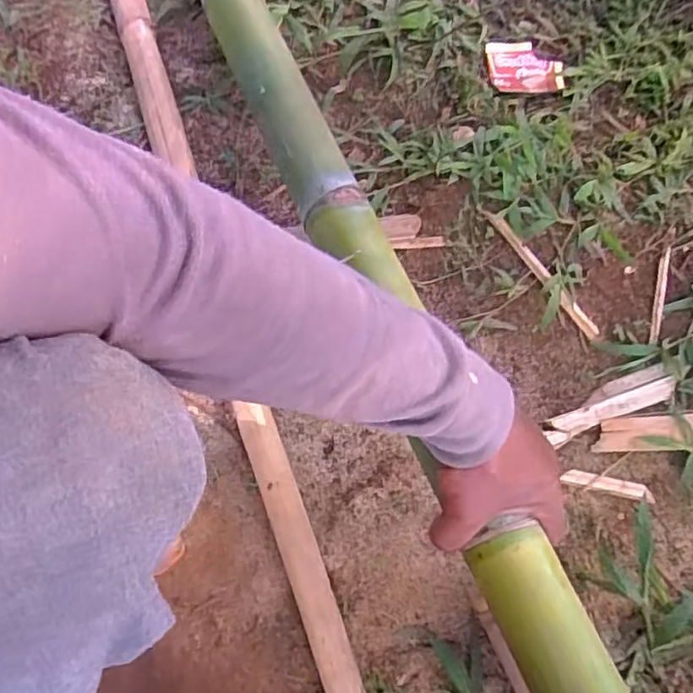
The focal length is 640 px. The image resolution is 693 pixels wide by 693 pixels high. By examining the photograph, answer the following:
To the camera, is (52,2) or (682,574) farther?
(52,2)

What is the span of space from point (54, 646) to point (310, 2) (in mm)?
773

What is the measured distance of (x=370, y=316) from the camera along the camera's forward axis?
321mm

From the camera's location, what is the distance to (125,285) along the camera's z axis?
0.246 meters

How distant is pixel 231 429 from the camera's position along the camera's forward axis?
59.8cm

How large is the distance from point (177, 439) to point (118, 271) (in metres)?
0.068

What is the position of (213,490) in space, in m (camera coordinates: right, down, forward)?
(-0.121, 0.131, 0.585)

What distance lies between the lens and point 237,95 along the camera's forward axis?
2.378 feet

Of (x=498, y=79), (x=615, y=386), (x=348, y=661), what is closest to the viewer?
(x=348, y=661)

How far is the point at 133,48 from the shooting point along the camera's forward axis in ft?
2.425

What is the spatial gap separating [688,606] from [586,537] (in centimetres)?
9.2

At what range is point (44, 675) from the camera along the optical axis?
22.0 cm

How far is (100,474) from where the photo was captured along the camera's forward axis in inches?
8.14

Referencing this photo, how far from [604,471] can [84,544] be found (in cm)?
53.1

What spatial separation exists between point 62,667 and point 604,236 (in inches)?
25.20

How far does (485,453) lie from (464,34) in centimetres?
57.8

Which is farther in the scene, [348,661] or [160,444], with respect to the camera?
[348,661]

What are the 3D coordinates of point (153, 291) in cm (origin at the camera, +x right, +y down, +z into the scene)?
(-8.0, -2.3, 26.6)

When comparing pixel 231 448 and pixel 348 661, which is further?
pixel 231 448

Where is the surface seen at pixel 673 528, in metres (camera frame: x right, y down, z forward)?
(0.304, 0.169, 0.597)

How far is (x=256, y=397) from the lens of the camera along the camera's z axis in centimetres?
33.0

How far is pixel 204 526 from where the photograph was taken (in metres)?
0.576

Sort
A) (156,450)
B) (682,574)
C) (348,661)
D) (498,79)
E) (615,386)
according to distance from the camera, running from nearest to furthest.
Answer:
(156,450) < (348,661) < (682,574) < (615,386) < (498,79)
